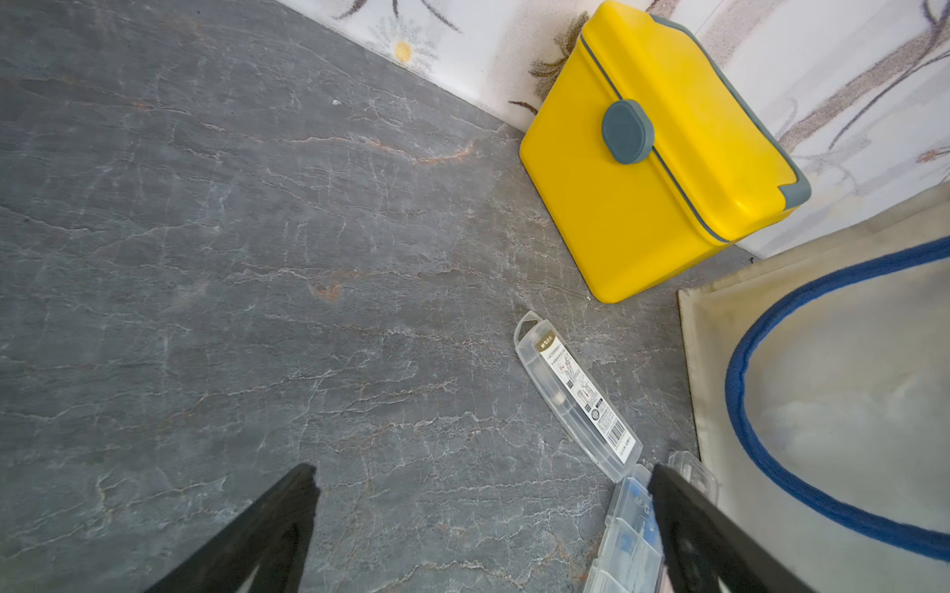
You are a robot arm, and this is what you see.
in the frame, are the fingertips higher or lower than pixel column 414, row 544 higher
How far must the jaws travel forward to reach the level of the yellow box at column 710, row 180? about 17.1 cm
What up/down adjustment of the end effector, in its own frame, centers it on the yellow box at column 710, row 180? up 5.0 cm
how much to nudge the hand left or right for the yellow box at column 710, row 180 right 15.4 cm
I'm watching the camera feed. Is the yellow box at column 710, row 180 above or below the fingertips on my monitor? above
